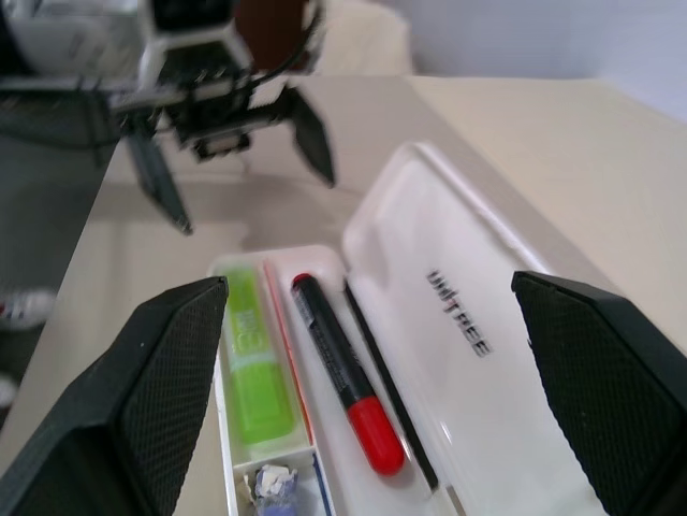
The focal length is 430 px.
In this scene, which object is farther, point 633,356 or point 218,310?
point 218,310

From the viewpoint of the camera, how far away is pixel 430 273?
0.233 meters

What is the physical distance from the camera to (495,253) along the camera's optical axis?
20.2cm

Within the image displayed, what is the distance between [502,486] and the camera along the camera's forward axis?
175 millimetres

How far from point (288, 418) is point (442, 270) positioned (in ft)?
0.364

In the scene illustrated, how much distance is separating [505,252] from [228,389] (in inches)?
6.12

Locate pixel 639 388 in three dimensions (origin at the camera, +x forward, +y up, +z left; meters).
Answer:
(0.061, -0.019, -0.044)

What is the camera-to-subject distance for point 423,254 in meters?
0.240

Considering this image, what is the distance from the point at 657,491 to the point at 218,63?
250 mm

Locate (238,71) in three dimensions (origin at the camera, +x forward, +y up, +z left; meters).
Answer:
(0.233, 0.103, 0.054)

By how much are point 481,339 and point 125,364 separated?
172 millimetres

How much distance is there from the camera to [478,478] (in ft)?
0.611

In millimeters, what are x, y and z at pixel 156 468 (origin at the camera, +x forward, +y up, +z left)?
(63, -31, 27)

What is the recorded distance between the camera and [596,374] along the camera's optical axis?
71 millimetres

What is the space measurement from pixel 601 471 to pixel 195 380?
0.072 metres

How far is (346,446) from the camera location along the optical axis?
0.682 feet

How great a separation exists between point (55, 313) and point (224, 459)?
156 millimetres

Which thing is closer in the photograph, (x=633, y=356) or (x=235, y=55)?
(x=633, y=356)

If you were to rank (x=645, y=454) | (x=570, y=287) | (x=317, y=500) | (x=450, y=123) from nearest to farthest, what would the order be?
(x=645, y=454), (x=570, y=287), (x=317, y=500), (x=450, y=123)

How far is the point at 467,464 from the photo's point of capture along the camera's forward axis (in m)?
0.192

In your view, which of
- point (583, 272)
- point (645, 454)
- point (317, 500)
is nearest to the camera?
point (645, 454)

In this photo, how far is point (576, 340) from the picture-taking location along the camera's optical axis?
3.00 inches

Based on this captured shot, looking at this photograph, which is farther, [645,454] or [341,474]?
[341,474]
